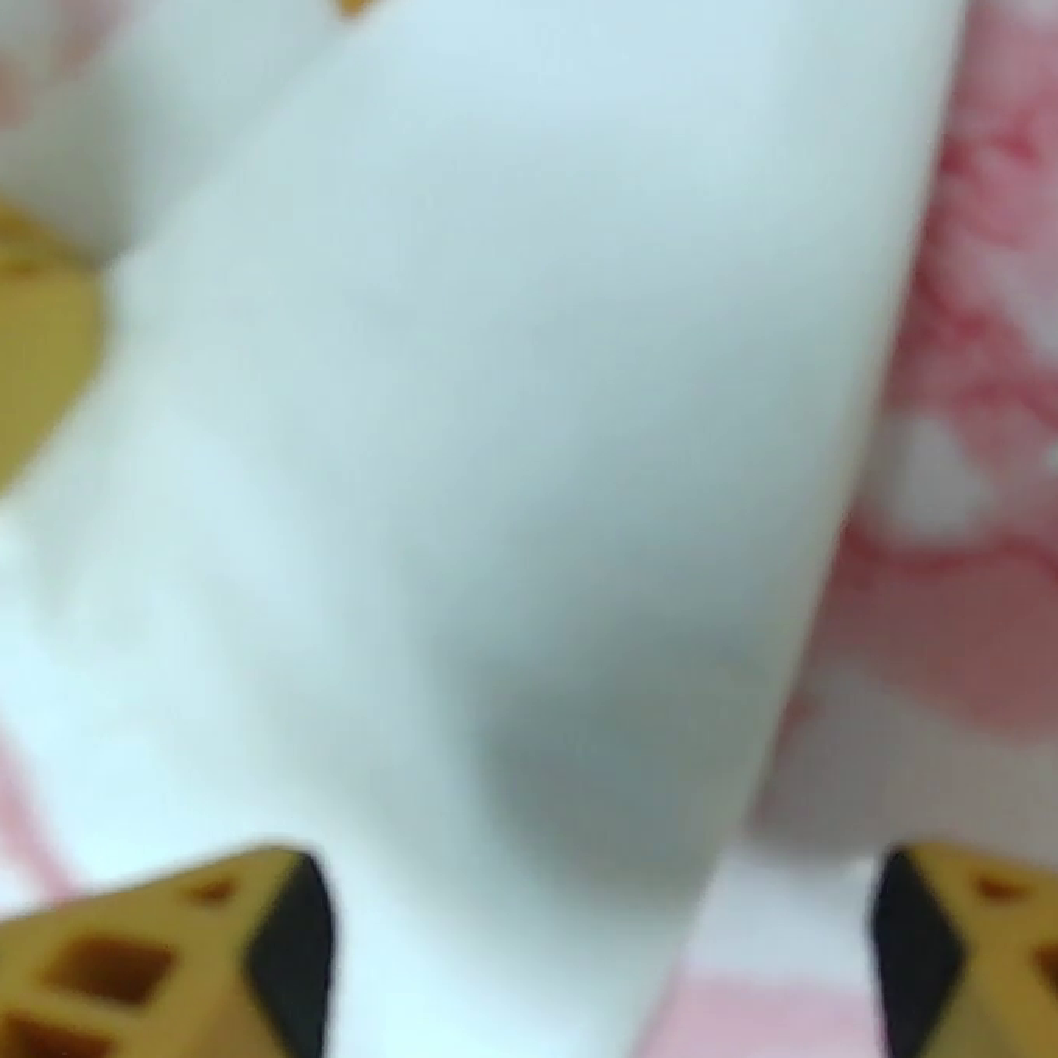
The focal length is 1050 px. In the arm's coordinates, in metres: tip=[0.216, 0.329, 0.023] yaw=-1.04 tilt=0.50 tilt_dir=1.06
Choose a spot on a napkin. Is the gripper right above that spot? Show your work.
Napkin: pixel (420, 546)
Where the gripper would land: (670, 835)
Gap right in the image ≈ -0.027 m
Gap up in the image ≈ 0.032 m
Image right, in the arm's axes = (cos(yaw), sin(yaw)) = (cos(-1.04), sin(-1.04)) = (0.506, -0.862)
Image up, in the arm's axes = (-sin(yaw), cos(yaw)) = (0.862, 0.506)
Move = gap right × image right + gap up × image up = -0.027 × (0.506, -0.862) + 0.032 × (0.862, 0.506) = (0.014, 0.039) m
Target = tip + move = (0.216, 0.329) + (0.014, 0.039) = (0.230, 0.368) m
Distance to move = √(0.014² + 0.039²) = 0.041 m
Lined up (within 0.02 m)? 0.041 ≥ 0.02, so no
